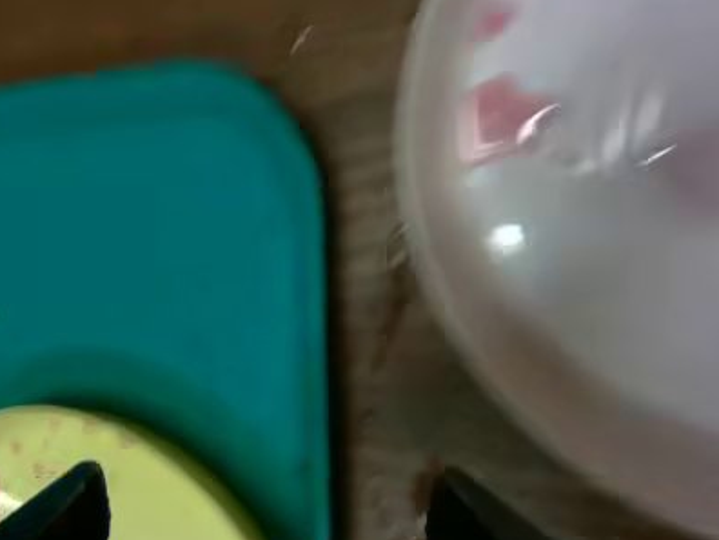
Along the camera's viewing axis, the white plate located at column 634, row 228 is 6.4 inches out.
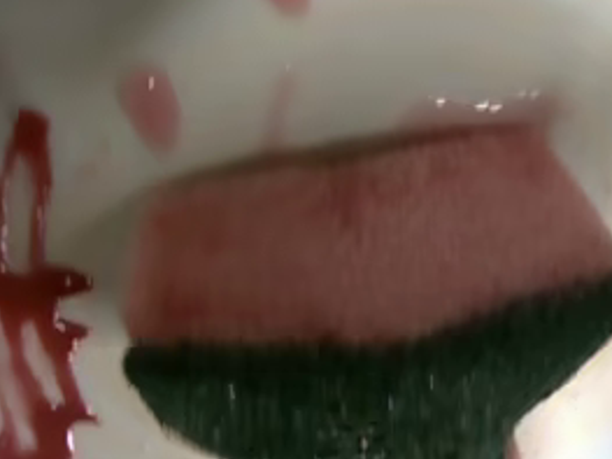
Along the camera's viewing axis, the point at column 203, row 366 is 3.2 inches out.
